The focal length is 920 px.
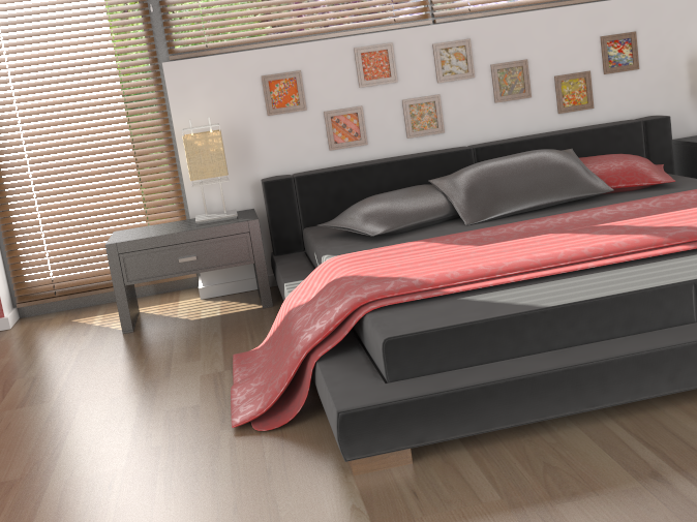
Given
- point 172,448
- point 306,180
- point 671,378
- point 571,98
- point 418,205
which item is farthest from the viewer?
point 571,98

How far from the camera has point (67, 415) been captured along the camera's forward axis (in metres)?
3.24

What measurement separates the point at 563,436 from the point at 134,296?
268 centimetres

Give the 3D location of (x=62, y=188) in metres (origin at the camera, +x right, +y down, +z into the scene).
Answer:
(-1.49, -0.38, 4.81)

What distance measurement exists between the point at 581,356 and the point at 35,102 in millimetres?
3325

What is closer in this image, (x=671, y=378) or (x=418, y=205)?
(x=671, y=378)

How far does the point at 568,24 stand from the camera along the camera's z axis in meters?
4.76

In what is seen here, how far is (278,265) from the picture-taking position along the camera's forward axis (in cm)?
433

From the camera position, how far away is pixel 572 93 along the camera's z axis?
483 cm

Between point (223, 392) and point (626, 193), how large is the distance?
208 centimetres

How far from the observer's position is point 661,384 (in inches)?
97.5

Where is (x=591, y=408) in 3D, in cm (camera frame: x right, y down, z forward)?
(65, 40, 247)

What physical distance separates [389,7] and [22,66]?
75.5 inches

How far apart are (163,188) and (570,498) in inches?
129

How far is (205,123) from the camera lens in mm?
4570

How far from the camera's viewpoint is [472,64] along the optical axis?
4.71 metres

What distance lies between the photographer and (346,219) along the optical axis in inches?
161

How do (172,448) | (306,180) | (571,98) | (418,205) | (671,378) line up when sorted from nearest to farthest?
(671,378) < (172,448) < (418,205) < (306,180) < (571,98)

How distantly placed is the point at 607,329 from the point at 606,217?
41.1 inches

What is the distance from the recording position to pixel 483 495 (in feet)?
7.22

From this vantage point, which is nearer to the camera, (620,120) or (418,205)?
(418,205)

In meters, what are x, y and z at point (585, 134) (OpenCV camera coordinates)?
(1.22, -0.65, 4.68)
